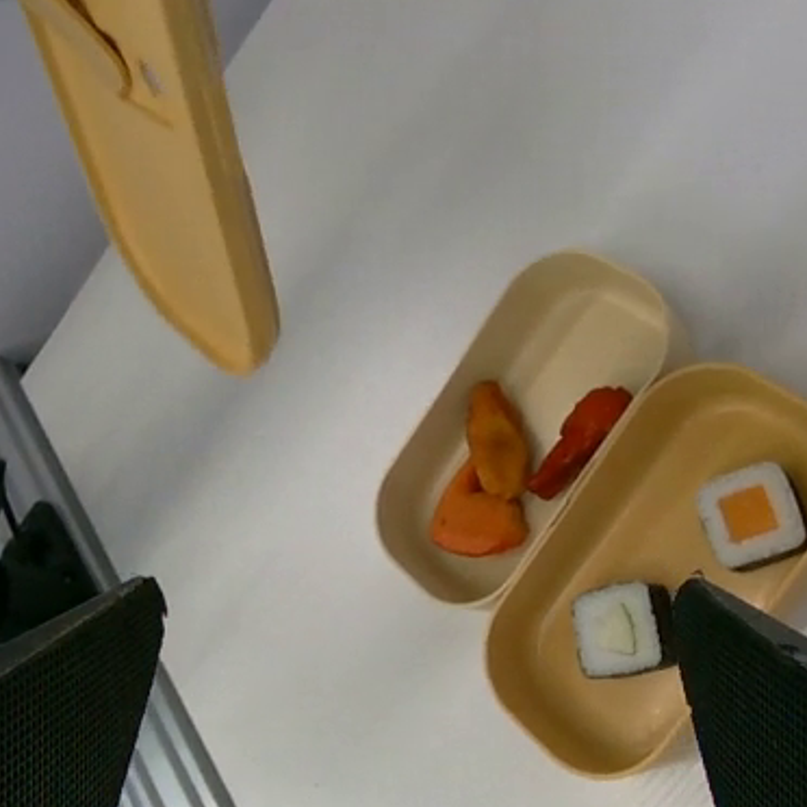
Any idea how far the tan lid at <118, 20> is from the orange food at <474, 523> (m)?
Best guess: 0.286m.

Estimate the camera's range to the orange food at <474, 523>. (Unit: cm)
44.5cm.

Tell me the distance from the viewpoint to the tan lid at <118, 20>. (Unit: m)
Looks like 0.221m.

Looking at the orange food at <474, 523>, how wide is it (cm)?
Maybe 4.7cm.

